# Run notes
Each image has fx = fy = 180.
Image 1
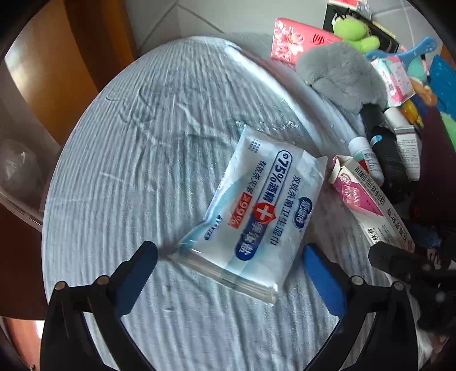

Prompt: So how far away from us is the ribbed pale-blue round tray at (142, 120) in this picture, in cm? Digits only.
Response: 17.0

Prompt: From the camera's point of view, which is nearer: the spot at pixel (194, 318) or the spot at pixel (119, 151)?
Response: spot at pixel (194, 318)

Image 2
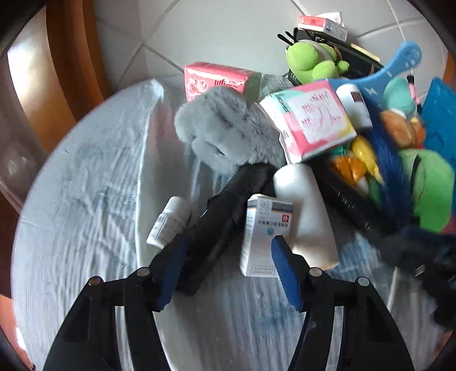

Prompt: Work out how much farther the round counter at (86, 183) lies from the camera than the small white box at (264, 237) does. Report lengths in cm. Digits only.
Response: 7.5

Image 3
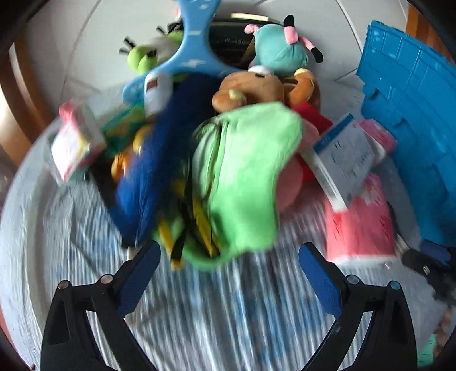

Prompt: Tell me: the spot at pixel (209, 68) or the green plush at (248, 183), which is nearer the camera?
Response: green plush at (248, 183)

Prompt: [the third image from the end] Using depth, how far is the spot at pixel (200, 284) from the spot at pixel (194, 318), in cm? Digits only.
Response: 2.5

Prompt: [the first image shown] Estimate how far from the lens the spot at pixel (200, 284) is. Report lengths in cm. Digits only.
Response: 10.0

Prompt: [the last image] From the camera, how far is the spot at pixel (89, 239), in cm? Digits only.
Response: 17.8

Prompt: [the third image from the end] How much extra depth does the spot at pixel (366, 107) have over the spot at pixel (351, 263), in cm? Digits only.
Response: 5.3

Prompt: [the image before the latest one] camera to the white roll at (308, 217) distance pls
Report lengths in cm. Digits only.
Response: 13.1

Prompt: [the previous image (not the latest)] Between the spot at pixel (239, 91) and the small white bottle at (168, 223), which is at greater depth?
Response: spot at pixel (239, 91)

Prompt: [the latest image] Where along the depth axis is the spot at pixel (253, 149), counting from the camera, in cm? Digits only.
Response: 12.6

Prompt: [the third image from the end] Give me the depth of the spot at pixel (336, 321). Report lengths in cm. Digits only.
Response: 8.2

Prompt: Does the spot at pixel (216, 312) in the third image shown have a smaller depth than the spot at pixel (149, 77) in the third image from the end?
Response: yes

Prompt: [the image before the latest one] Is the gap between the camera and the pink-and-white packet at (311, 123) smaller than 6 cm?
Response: no

